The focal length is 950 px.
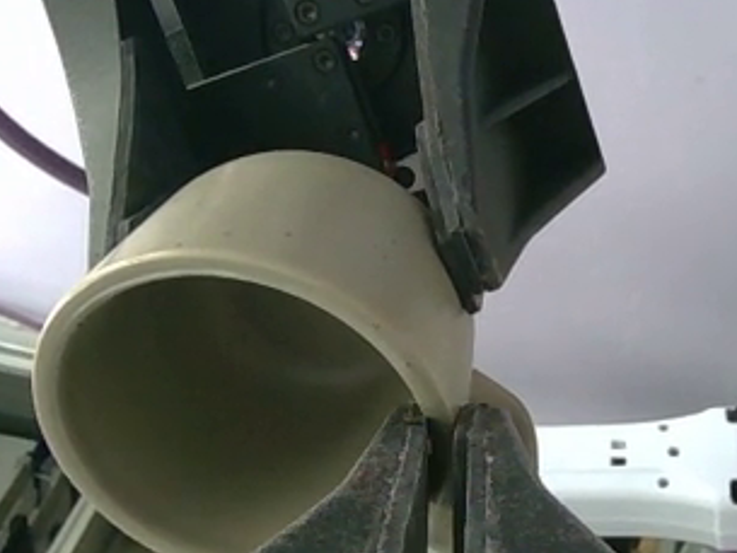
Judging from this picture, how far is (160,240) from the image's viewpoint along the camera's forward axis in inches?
5.52

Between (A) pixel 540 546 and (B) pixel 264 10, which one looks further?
(B) pixel 264 10

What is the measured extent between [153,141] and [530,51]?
0.085m

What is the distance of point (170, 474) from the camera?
0.172 meters

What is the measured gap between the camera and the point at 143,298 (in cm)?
16.9

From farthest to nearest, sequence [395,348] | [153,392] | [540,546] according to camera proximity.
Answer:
[153,392], [395,348], [540,546]

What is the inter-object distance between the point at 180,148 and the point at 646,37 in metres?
0.528

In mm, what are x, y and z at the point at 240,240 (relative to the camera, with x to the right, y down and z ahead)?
(-17, -5, 136)

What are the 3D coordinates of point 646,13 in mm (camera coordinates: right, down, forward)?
(198, -189, 661)

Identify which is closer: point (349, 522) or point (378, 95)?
point (349, 522)

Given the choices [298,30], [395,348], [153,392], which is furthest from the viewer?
[298,30]

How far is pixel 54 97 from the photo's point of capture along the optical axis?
74.1 centimetres

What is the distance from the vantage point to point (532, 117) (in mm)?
212

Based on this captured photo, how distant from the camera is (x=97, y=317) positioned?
0.155 m

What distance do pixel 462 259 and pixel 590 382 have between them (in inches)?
27.81

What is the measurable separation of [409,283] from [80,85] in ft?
0.357

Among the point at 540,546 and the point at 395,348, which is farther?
the point at 395,348

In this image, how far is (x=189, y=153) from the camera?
0.746 ft

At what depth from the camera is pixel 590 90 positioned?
2.292 ft

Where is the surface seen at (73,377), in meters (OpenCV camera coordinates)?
(-0.046, 0.016, 0.156)

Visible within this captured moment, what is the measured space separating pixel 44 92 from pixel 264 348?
24.00 inches

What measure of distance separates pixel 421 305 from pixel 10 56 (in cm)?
66.4

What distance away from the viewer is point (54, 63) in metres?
0.727
